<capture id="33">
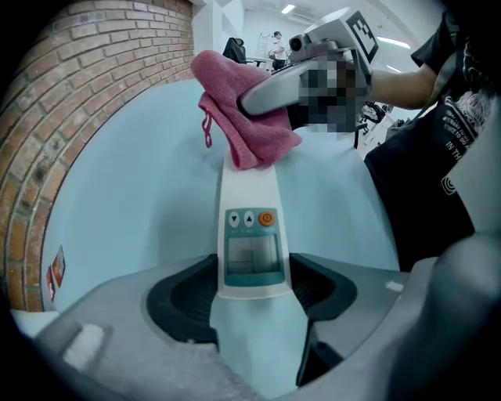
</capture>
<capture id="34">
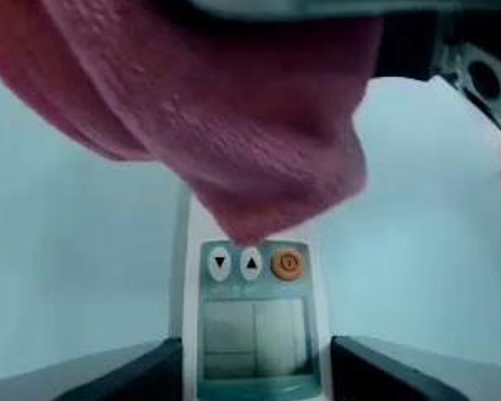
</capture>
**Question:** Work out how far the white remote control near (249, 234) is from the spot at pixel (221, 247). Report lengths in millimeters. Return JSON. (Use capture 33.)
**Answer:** {"result_mm": 24}

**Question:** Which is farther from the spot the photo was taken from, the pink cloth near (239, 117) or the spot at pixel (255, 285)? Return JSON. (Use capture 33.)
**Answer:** {"result": "pink cloth near (239, 117)"}

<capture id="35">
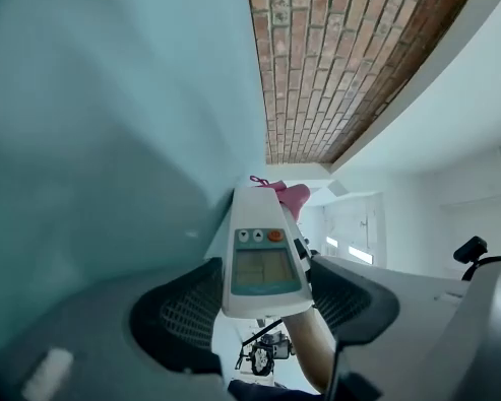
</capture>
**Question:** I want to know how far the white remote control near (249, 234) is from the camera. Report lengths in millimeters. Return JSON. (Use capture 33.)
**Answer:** {"result_mm": 89}

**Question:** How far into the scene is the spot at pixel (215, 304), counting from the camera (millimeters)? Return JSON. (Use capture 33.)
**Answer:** {"result_mm": 88}

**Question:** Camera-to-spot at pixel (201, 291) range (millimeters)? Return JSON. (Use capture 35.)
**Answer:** {"result_mm": 69}

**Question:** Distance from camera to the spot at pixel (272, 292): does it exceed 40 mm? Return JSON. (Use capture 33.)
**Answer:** {"result": true}

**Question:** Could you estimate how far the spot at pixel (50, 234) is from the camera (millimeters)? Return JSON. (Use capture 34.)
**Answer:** {"result_mm": 115}

